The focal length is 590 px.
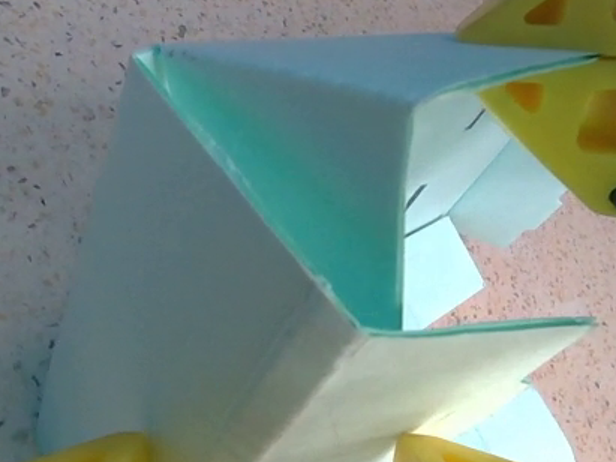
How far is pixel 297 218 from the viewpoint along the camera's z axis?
0.066 m

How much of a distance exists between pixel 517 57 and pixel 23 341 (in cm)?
12.4

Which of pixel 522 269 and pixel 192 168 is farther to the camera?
pixel 522 269

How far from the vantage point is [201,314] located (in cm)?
7.1

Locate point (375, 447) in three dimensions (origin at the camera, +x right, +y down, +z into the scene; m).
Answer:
(0.010, 0.033, 0.089)

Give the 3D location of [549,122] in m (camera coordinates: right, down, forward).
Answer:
(0.040, -0.018, 0.100)

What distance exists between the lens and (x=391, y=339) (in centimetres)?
5.9

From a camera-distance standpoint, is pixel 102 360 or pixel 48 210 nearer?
pixel 102 360

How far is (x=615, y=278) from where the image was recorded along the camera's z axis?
1.285ft

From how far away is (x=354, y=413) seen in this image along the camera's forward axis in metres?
0.072

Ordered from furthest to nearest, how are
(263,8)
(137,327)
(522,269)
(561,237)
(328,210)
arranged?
(561,237)
(522,269)
(263,8)
(137,327)
(328,210)

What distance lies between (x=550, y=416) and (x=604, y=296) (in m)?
0.128

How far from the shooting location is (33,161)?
0.530 feet

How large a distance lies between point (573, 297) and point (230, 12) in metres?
0.244

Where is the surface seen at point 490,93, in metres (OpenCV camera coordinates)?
(0.031, -0.024, 0.104)

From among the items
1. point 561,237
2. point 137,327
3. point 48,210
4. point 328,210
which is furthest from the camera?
point 561,237

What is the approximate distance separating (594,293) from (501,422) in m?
0.154

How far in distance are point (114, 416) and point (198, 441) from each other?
0.091 feet

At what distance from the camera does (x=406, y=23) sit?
0.363 meters

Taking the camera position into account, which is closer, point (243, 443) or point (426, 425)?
point (243, 443)

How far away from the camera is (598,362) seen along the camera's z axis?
327mm

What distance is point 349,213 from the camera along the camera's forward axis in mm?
63

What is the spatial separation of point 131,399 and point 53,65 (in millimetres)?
132
